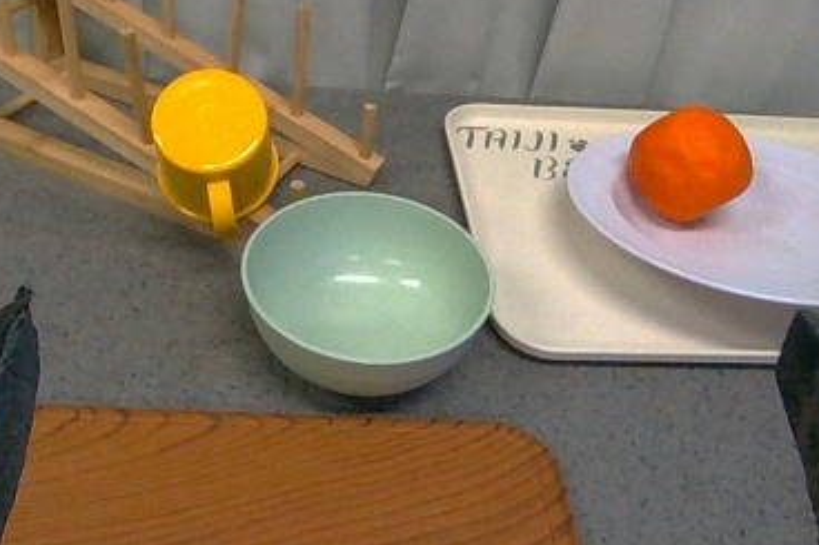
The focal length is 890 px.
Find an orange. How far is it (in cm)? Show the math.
Position in the image: (688, 161)
Edges: (640, 191), (740, 132)
Size in pixels = sqrt((740 - 640)**2 + (191 - 132)**2) = 116 px
Physical size ~ 7.3 cm
Depth = focal length * physical size / size in pixels = 890 * 7.3 / 116 = 56.0 cm
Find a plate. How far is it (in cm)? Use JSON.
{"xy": [788, 243], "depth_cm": 61.5}
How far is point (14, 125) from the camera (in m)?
0.668
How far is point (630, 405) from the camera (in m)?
0.486
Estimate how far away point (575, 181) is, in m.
0.614
